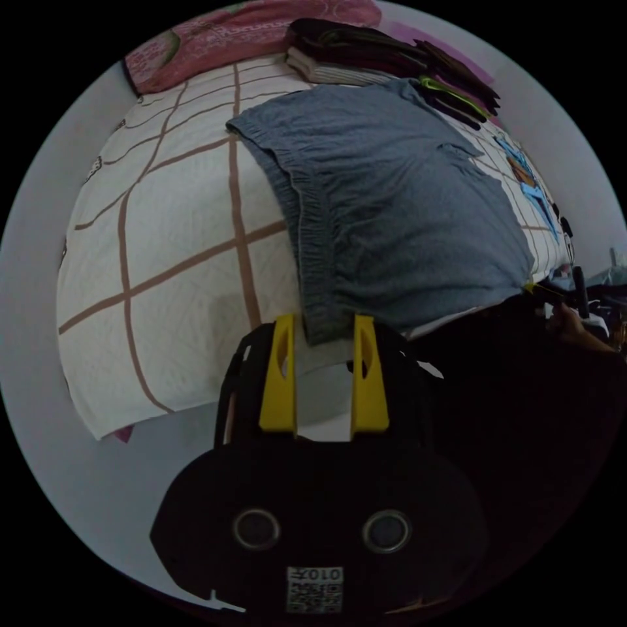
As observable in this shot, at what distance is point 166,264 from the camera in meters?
0.22

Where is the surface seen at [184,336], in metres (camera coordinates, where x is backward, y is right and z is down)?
(-0.224, -0.189, 0.021)

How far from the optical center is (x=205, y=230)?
0.22m

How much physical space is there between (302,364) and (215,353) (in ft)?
0.40

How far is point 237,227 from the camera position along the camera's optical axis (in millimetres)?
229

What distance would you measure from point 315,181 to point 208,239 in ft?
0.58

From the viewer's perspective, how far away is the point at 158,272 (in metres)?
0.21

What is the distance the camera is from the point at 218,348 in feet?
0.75

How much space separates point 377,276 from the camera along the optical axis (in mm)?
236

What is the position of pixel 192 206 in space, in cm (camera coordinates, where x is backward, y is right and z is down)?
(-21.8, -19.7, -18.2)

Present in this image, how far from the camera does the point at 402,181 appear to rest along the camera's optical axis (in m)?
0.25

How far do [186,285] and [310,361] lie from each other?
0.684ft

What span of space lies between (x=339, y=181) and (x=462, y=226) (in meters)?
0.25

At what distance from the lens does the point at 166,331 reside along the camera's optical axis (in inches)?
8.67

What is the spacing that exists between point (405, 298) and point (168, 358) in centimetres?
36.3

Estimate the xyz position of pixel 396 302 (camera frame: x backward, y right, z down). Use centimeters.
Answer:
(-24.3, 11.2, -2.5)

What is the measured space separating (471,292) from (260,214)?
0.37 meters

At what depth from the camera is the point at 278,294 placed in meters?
0.23
